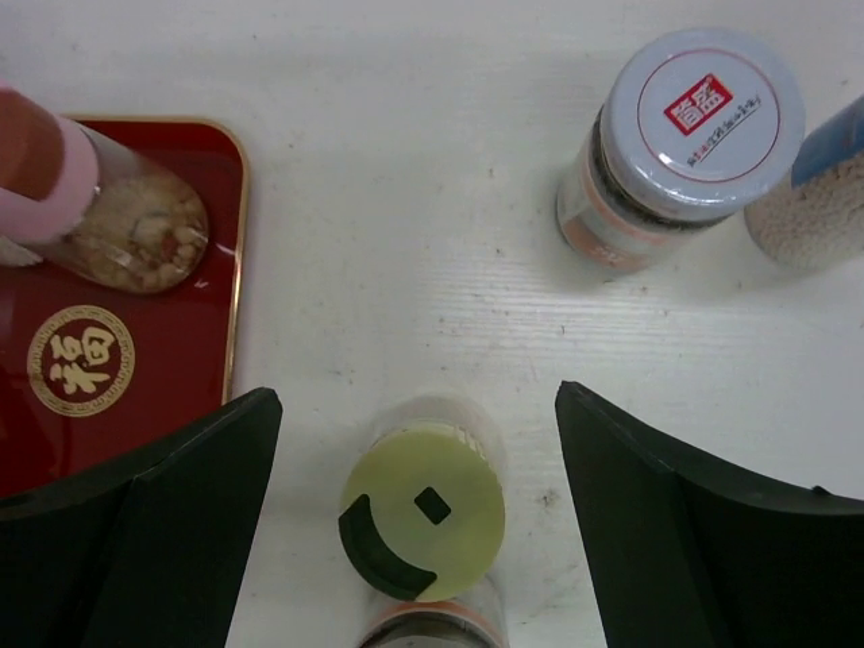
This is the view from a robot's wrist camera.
Input: Looking at the picture, what's the actual width of the grey-lidded jar at pixel (697, 131) (centimeters)? Round it. Format: JSON
Output: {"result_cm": 6}
Input: Which is closer to where the photo was taken from, the red tray or the grey-lidded jar at pixel (697, 131)? Format: JSON
Output: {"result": "grey-lidded jar"}
Input: What's the length of the vector from the grey-lidded jar at pixel (697, 131) to the red tray at pixel (68, 421) (centimeters)? Round it. Format: JSON
Output: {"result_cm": 30}
Input: If you measured the grey-lidded jar at pixel (697, 131) with a tape, what would you get along its longest side (centimeters)? Round it. Format: JSON
Output: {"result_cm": 10}
